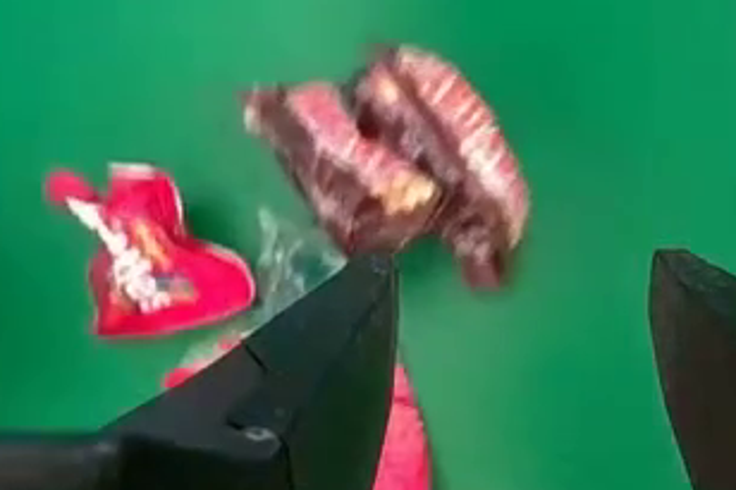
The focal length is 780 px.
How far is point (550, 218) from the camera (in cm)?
26.6
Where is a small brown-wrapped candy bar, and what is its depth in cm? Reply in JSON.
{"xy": [371, 197], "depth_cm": 24.7}
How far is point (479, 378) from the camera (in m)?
0.256
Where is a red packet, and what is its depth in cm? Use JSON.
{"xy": [170, 283], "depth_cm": 26.3}
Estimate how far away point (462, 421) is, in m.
0.253
